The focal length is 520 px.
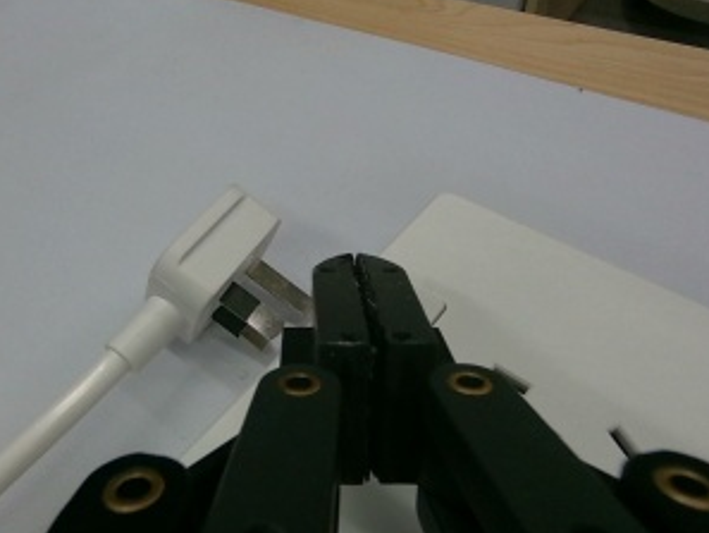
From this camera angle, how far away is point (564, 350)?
0.368ft

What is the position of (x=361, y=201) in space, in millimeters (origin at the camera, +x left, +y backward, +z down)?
(-2, -180, -22)

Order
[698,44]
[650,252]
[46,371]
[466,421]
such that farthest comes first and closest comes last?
[698,44], [650,252], [46,371], [466,421]

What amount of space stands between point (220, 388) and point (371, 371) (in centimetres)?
8.2

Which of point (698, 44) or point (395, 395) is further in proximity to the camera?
point (698, 44)

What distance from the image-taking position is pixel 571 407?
0.104m

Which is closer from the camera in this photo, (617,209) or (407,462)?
(407,462)

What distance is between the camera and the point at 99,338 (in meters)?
0.146

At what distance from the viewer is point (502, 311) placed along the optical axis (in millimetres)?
119

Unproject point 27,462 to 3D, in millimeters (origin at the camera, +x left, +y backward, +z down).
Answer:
(67, -101, 40)

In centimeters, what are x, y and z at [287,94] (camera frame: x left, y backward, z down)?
(3.0, -22.5, -7.5)

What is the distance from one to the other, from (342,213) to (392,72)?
9.0cm

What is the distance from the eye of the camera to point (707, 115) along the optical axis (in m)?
0.236

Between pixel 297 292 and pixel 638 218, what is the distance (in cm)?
11.0

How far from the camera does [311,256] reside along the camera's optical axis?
0.539ft

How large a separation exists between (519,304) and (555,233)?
0.057 m

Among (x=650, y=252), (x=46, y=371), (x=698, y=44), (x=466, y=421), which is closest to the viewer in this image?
(x=466, y=421)

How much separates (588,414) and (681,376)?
0.021 m

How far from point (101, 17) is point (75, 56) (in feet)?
0.139

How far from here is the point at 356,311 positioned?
72 millimetres

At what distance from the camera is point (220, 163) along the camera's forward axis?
19.6 cm

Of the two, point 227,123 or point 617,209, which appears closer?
point 617,209

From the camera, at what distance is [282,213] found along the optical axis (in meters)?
0.178
